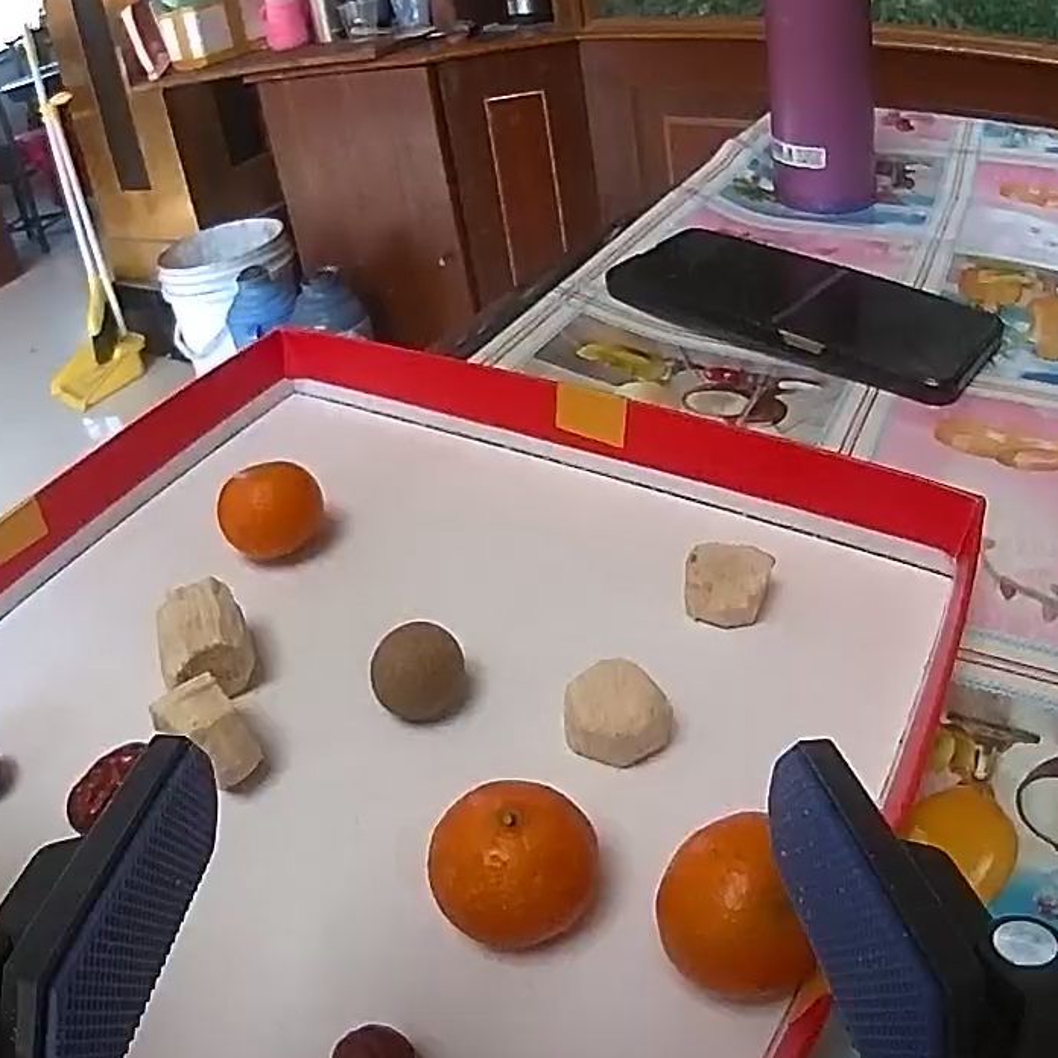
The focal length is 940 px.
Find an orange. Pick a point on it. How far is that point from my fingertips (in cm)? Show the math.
Where the fingertips would meet: at (490, 762), depth ≈ 12.9 cm
Orange: at (509, 852), depth ≈ 16.0 cm
Ahead = object depth − fingertip depth = 16.0 − 12.9 = 3.1 cm
Right of the fingertips ≈ 0.4 cm
Down from the fingertips ≈ 2.6 cm
Distance = √(ahead² + right² + down²) = √(3.1² + 0.4² + 2.6²) = 4.1 cm
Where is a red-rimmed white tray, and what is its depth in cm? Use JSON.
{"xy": [443, 514], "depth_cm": 28.7}
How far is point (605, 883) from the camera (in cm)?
18.2
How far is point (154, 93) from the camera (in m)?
1.848
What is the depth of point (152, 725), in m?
0.228
